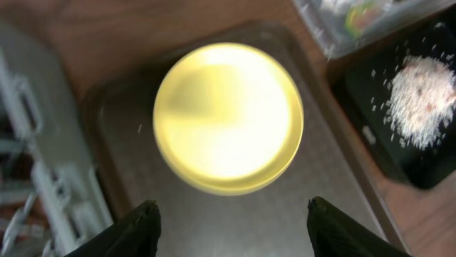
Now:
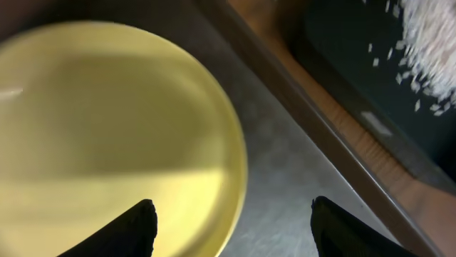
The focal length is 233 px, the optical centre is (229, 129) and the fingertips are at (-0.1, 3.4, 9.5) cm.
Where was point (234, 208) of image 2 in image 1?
[283, 164]
